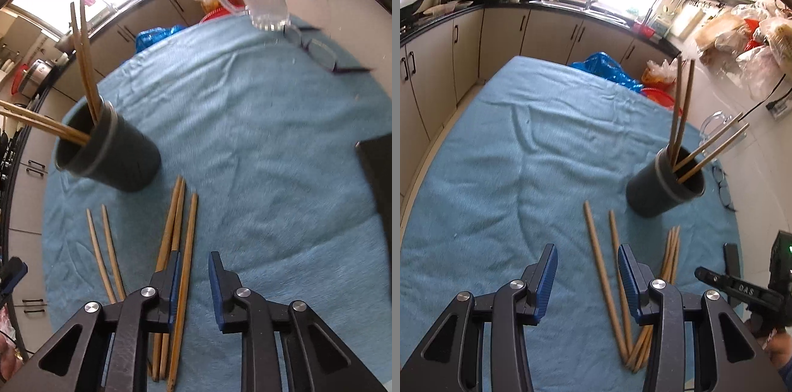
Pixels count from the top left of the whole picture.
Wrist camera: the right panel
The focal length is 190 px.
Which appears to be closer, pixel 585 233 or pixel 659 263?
pixel 585 233

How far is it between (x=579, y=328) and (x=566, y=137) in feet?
0.919

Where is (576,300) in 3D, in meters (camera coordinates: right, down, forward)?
(-0.022, 0.124, 0.194)

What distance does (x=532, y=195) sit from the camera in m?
0.229

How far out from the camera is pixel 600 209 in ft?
0.856

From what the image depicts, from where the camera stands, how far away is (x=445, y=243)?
0.155 meters

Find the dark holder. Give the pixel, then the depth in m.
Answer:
(665, 188), 0.221 m

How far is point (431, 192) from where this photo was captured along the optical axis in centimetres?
16.7

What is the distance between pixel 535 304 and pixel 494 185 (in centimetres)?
18.8

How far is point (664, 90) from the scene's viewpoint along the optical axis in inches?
41.27

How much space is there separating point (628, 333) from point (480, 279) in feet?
0.639

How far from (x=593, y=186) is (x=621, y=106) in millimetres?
251

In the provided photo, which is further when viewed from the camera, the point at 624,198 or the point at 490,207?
the point at 624,198

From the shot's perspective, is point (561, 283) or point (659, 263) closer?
point (561, 283)

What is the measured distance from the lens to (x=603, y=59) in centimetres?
69.0

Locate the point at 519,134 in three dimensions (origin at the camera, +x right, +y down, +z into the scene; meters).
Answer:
(-0.118, -0.097, 0.260)

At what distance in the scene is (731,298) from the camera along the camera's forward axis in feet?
0.940

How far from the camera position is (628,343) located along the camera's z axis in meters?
0.184
